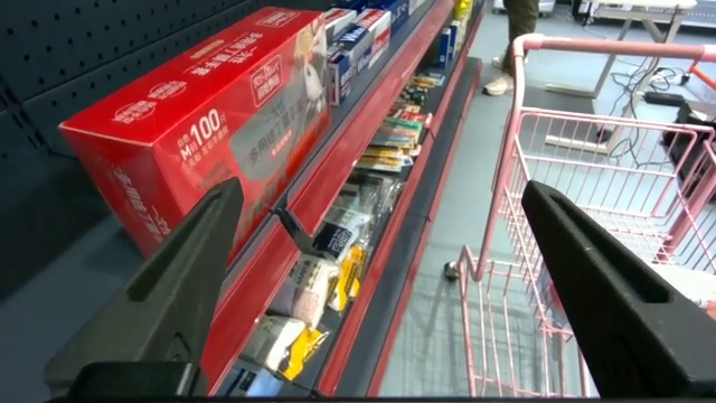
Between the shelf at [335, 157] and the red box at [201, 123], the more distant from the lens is the shelf.
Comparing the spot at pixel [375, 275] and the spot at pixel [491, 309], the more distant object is the spot at pixel [491, 309].
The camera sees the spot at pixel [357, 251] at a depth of 735 mm.
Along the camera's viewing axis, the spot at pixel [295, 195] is 332 mm out.
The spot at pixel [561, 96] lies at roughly 2186 mm from the camera.
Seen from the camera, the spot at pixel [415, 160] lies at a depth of 1028 mm.
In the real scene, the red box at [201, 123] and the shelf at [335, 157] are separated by 185 mm, point to point.
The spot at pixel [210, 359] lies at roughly 249 mm from the camera.
